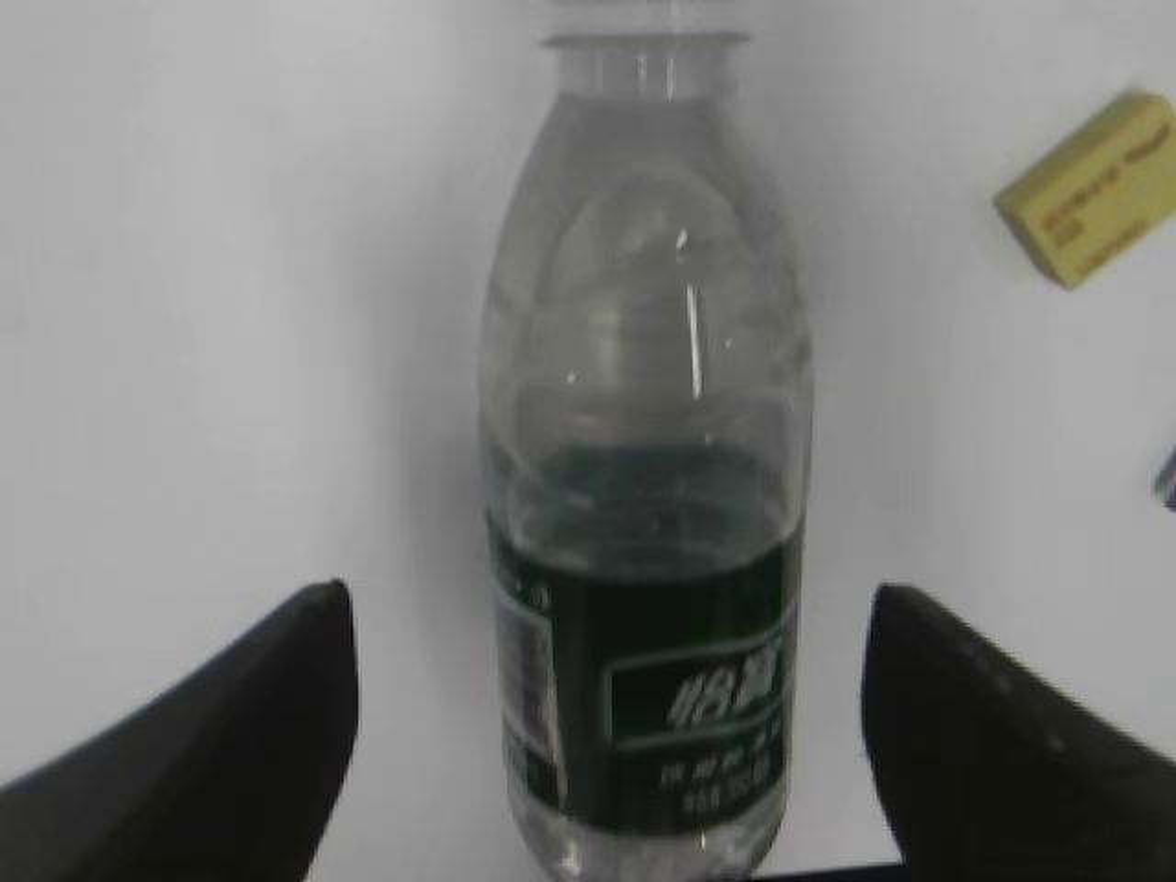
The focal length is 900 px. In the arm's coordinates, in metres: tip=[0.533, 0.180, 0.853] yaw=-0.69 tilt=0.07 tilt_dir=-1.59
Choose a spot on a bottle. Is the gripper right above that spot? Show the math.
Bottle: pixel (647, 350)
Spot straight below the gripper: (599, 557)
Gap right in the picture ≈ 0.007 m
Gap up in the picture ≈ 0.034 m
Picture right, in the arm's axes = (cos(yaw), sin(yaw)) = (cos(-0.69), sin(-0.69)) = (0.771, -0.637)
Picture up, in the arm's axes = (-sin(yaw), cos(yaw)) = (0.637, 0.771)
Move = gap right × picture right + gap up × picture up = 0.007 × (0.771, -0.637) + 0.034 × (0.637, 0.771) = (0.027, 0.022) m
New position = tip + move = (0.533, 0.180) + (0.027, 0.022) = (0.560, 0.202) m
Length of the move = √(0.027² + 0.022²) = 0.035 m
Lined up (within 0.02 m)? 0.035 ≥ 0.02, so no
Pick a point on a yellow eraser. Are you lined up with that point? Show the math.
Yellow eraser: pixel (1099, 192)
Spot straight below the gripper: (599, 557)
Gap right in the picture ≈ 0.096 m
Gap up in the picture ≈ 0.049 m
Picture right, in the arm's axes = (cos(yaw), sin(yaw)) = (cos(-0.69), sin(-0.69)) = (0.771, -0.637)
Picture up, in the arm's axes = (-sin(yaw), cos(yaw)) = (0.637, 0.771)
Move = gap right × picture right + gap up × picture up = 0.096 × (0.771, -0.637) + 0.049 × (0.637, 0.771) = (0.105, -0.023) m
New position = tip + move = (0.533, 0.180) + (0.105, -0.023) = (0.638, 0.157) m
Length of the move = √(0.105² + (-0.023)²) = 0.107 m
Lined up (within 0.02 m)? 0.107 ≥ 0.02, so no
